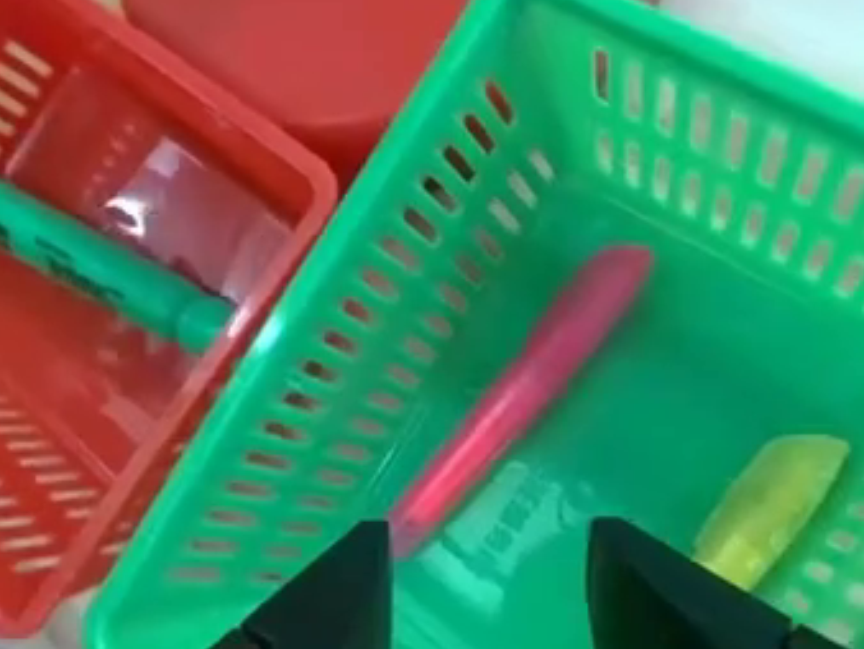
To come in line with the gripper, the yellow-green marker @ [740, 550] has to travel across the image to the left.
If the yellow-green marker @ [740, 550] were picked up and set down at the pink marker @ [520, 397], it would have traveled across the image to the left.
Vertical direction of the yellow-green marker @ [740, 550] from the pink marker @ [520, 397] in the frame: down
